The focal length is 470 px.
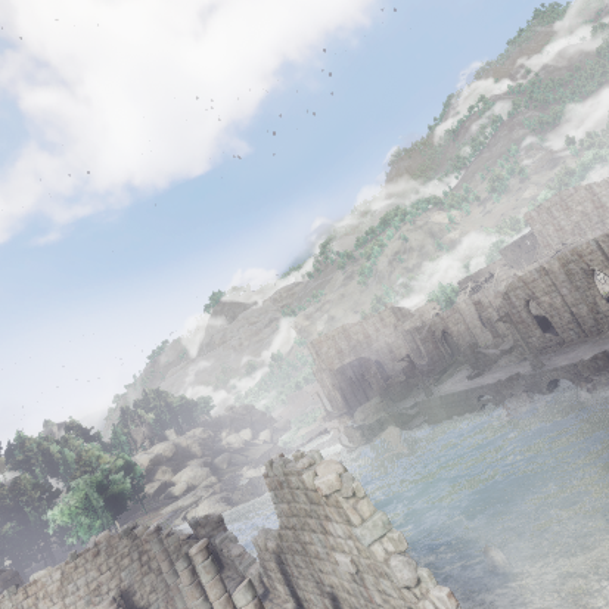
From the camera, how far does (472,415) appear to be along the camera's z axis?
39922mm

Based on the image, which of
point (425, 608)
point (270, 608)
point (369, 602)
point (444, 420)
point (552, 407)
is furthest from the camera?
point (444, 420)

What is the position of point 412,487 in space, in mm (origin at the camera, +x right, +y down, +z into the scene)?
(7540, 12535, 32800)

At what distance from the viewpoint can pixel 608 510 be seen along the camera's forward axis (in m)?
18.0

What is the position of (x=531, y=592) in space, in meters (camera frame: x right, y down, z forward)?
(7.68, 9.63, 15.93)

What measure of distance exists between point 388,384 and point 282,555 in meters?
44.3

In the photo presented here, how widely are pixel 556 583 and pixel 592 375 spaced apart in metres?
18.7

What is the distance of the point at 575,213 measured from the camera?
52.5 meters

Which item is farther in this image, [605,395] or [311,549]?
[605,395]

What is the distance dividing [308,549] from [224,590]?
2.49 metres

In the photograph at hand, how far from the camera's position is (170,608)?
79.3 feet

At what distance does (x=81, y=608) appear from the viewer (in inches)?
902

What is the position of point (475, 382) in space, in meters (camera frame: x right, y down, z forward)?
(15.67, 7.05, 42.35)

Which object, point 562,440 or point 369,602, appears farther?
point 562,440

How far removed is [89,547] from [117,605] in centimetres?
288

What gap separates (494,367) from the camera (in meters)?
43.7

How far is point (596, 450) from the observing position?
903 inches

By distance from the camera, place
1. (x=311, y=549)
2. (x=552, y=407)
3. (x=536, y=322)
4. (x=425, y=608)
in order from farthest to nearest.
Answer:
(x=536, y=322) > (x=552, y=407) > (x=311, y=549) > (x=425, y=608)

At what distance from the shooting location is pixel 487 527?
22102mm

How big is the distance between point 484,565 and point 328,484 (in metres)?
12.3

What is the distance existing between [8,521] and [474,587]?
7033 cm

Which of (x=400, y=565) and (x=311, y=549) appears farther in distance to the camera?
(x=311, y=549)

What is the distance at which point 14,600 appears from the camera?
72.7ft
